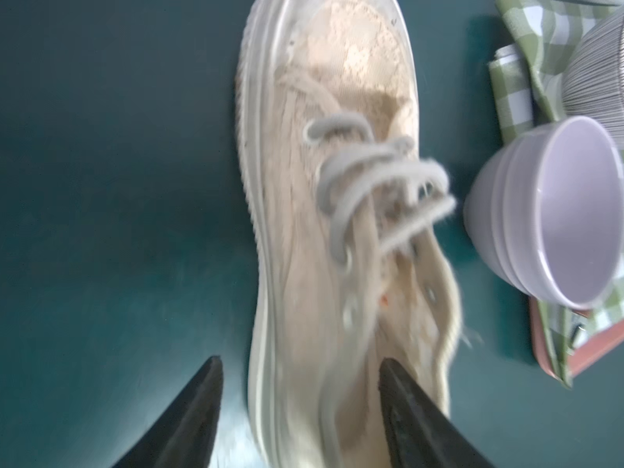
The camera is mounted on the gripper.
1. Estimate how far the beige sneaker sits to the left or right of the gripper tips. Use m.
Right: 0.017 meters
